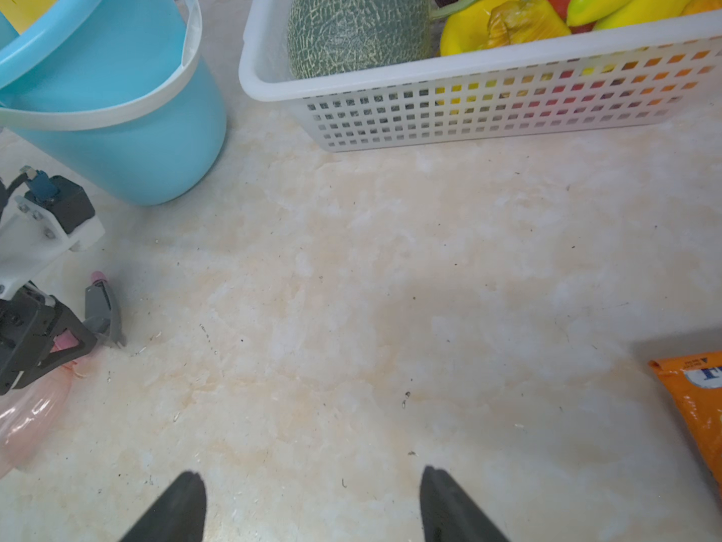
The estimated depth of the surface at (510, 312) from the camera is 26 cm.
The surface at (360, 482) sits 23 cm from the camera.
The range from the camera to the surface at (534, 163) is 30 cm.
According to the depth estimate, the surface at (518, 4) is 22 cm from the camera.
